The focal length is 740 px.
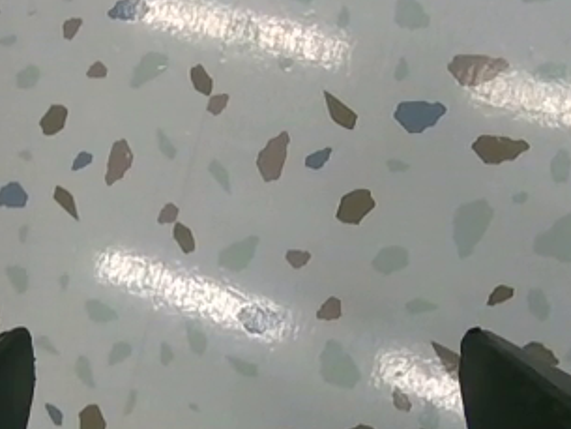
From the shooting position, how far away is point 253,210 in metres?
0.303

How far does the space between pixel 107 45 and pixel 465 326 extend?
0.192 m

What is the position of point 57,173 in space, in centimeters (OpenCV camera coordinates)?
(-10.4, -1.9, 33.3)

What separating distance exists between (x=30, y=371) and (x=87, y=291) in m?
0.190

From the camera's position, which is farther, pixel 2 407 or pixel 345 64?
pixel 345 64

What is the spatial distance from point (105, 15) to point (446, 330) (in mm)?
197

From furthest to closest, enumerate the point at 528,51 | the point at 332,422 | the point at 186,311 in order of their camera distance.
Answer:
1. the point at 186,311
2. the point at 332,422
3. the point at 528,51

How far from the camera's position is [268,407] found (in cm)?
30.1

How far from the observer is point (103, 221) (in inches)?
12.81

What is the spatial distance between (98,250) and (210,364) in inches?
2.85

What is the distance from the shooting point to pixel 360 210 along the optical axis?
0.290m

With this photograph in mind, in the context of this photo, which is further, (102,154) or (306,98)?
(102,154)

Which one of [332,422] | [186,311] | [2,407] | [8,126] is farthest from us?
[8,126]

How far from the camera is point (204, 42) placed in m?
0.311

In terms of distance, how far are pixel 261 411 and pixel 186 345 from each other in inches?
1.68

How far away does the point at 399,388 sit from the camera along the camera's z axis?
284mm

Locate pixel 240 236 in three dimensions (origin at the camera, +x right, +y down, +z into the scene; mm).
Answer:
(-19, 10, 305)

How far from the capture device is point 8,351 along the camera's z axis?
0.422ft

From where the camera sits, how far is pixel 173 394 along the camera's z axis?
1.029 feet

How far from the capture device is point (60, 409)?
0.332 m

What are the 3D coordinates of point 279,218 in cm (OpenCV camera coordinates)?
(-0.3, 0.2, 30.0)

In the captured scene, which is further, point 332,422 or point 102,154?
point 102,154

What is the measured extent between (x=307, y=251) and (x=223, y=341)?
2.09 inches
